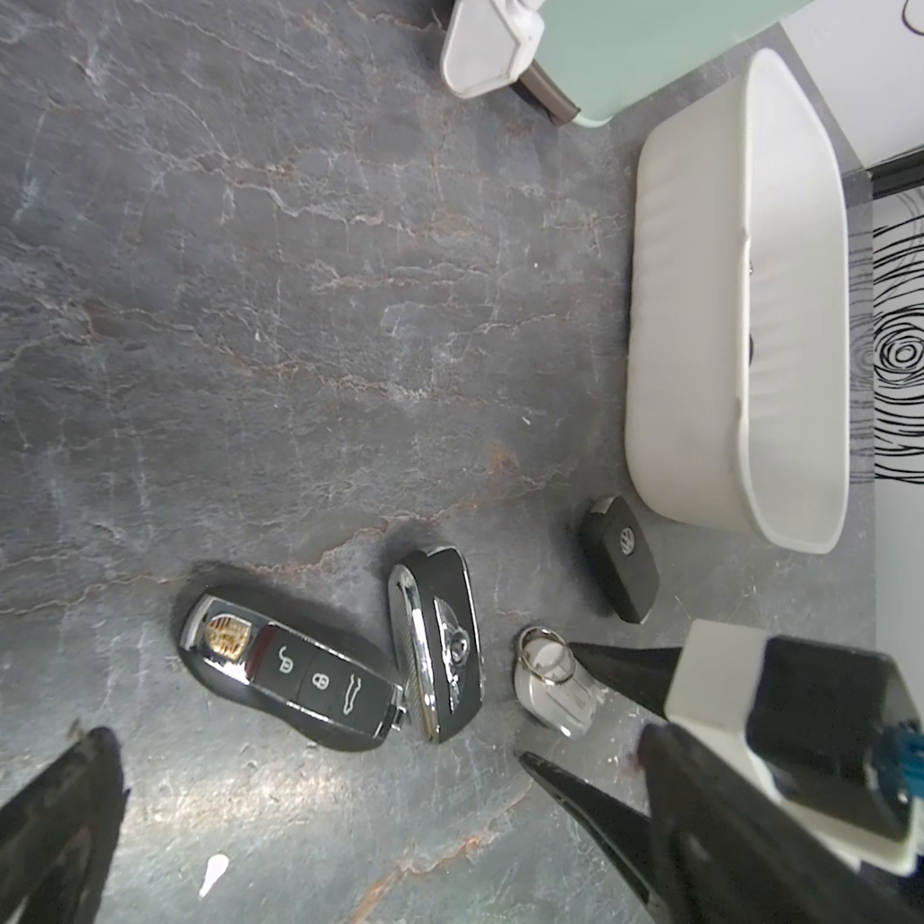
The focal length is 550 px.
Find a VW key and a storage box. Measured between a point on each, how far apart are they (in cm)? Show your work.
VW key: pixel (621, 558), depth: about 27.2 cm
Storage box: pixel (680, 325), depth: about 27.9 cm
Gap across the image: about 11.4 cm
Depth gap = 27.9 - 27.2 = 0.7 cm
Total distance = sqrt(gap across the image^2 + depth gap^2) = sqrt(11.4^2 + 0.7^2) = 11.4 cm
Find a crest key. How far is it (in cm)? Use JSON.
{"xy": [289, 678], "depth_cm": 16.0}
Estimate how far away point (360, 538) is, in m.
0.199
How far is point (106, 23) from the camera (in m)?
0.155
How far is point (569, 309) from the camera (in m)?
0.282
